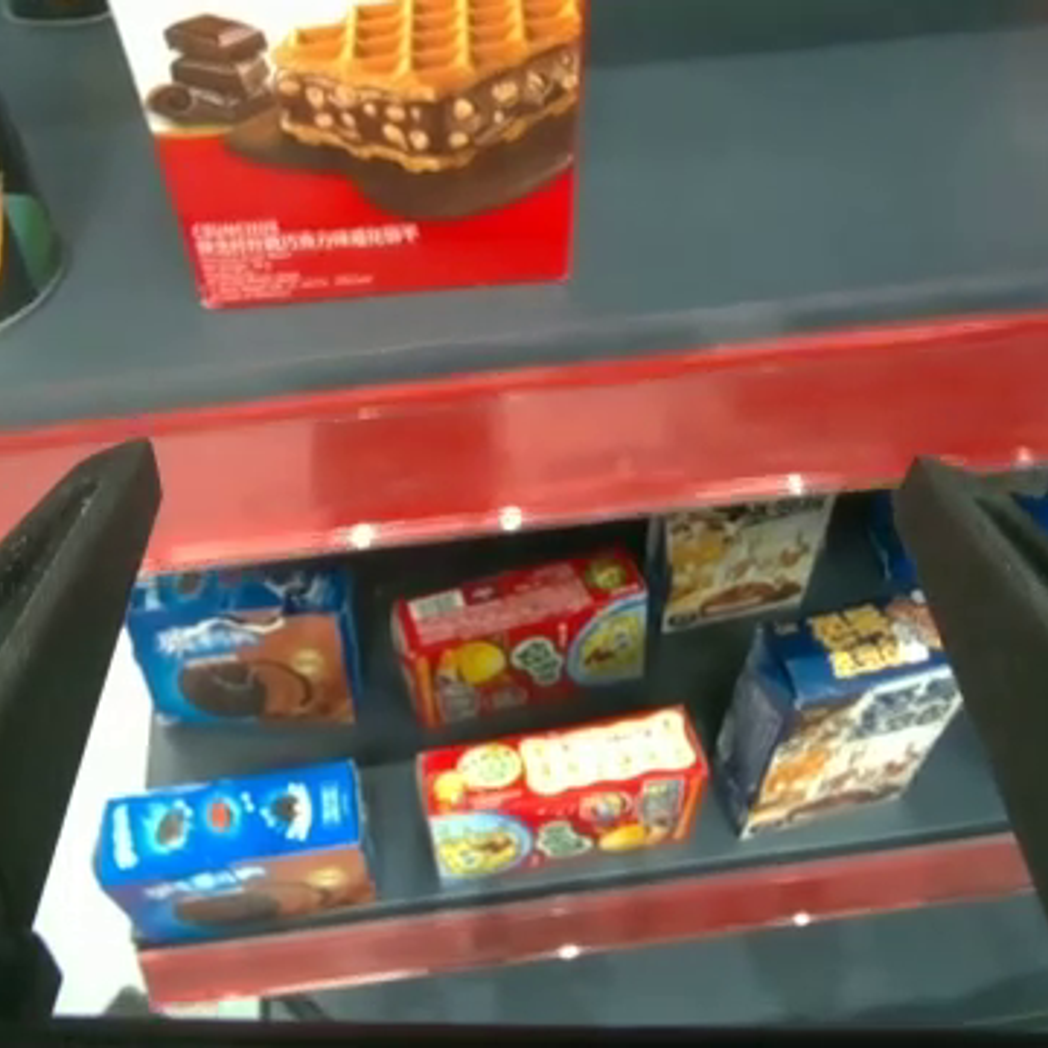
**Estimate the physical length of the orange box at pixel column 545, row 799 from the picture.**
145 millimetres

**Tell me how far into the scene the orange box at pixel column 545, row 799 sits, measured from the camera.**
481 millimetres

